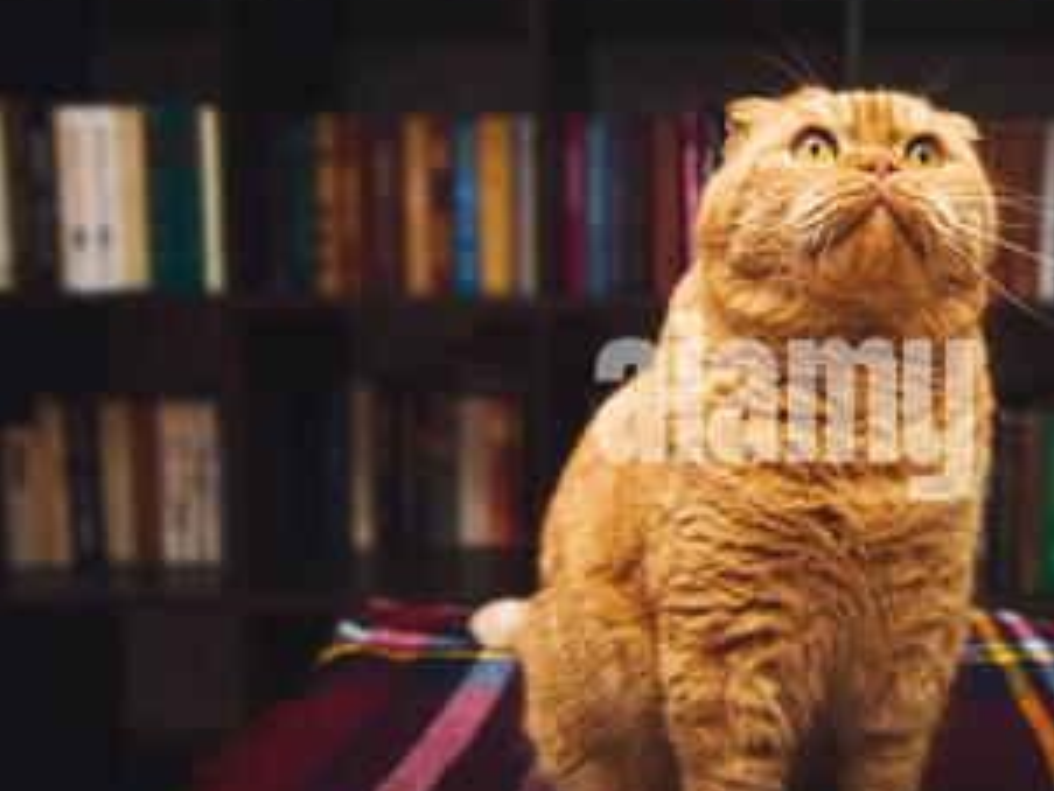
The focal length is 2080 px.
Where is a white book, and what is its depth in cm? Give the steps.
Position in the image: (211, 204)
Endpoints: (208, 106), (215, 292)
Apparent size = sqrt((215 - 208)^2 + (292 - 106)^2) = 186 px
Actual size ≈ 22.9 cm
Distance = focal length * actual size / apparent size = 2080 * 22.9 / 186 = 256.1 cm
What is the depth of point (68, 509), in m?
2.66
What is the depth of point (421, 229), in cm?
241.1
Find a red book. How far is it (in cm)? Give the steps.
Position in the image: (576, 204)
Endpoints: (572, 117), (576, 299)
Apparent size = sqrt((576 - 572)^2 + (299 - 117)^2) = 182 px
Actual size ≈ 17.7 cm
Distance = focal length * actual size / apparent size = 2080 * 17.7 / 182 = 202.3 cm
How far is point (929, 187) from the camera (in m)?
1.47
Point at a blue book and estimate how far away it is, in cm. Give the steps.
Position in the image: (463, 208)
Endpoints: (463, 117), (470, 299)
Apparent size = sqrt((470 - 463)^2 + (299 - 117)^2) = 182 px
Actual size ≈ 21.1 cm
Distance = focal length * actual size / apparent size = 2080 * 21.1 / 182 = 241.1 cm
